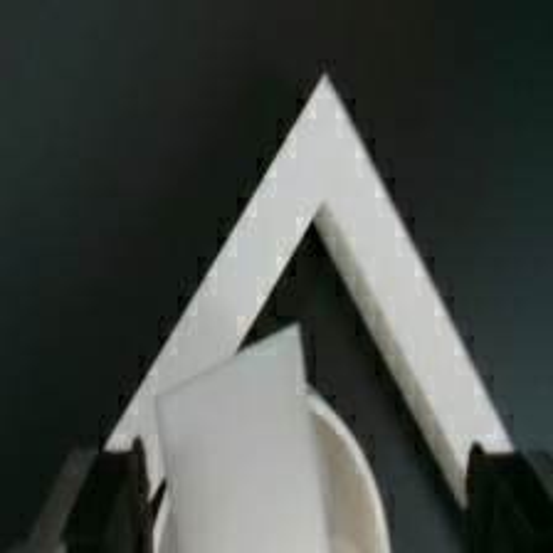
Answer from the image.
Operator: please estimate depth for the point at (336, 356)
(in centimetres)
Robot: 19 cm
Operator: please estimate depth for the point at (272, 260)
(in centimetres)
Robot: 16 cm
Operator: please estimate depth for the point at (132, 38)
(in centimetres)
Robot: 17 cm
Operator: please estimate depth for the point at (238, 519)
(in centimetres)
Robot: 10 cm
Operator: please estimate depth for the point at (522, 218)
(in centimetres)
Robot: 20 cm
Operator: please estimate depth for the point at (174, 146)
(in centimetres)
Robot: 18 cm
